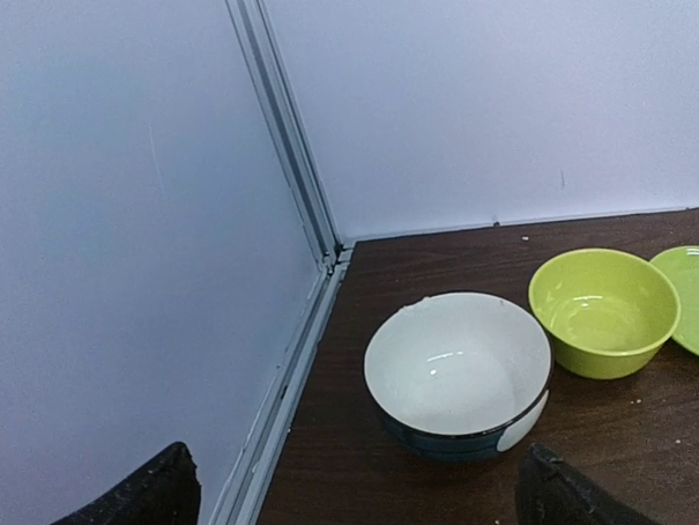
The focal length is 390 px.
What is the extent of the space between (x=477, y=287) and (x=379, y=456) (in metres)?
0.188

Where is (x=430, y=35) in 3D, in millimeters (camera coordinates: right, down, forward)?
(85, -242, 361)

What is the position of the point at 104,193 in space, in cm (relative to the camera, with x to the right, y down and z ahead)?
(-15.1, -4.3, 20.6)

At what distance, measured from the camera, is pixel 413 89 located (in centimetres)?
40.0

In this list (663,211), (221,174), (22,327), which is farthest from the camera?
(663,211)

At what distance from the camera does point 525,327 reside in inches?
8.74

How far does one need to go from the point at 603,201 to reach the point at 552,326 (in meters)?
0.256

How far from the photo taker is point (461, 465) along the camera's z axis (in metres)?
0.214

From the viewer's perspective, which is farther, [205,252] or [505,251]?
[505,251]

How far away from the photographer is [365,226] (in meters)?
0.513

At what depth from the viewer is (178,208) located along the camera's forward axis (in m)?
0.274

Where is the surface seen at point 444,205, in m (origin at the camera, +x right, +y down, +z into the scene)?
(0.118, -0.071, 0.471)

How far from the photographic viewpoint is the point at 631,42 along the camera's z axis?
301 millimetres

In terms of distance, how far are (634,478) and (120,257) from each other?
0.343 meters

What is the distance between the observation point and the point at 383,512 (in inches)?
7.93

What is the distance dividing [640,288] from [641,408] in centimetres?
9.4

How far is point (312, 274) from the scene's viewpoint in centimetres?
48.6

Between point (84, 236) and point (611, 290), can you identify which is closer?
point (84, 236)

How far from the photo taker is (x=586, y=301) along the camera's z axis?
27.3 centimetres

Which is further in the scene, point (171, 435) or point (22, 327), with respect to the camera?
point (171, 435)

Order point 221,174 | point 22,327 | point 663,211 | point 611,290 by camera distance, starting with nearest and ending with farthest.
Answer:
point 22,327 → point 611,290 → point 221,174 → point 663,211

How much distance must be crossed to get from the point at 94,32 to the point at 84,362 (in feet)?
0.685

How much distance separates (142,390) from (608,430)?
300mm
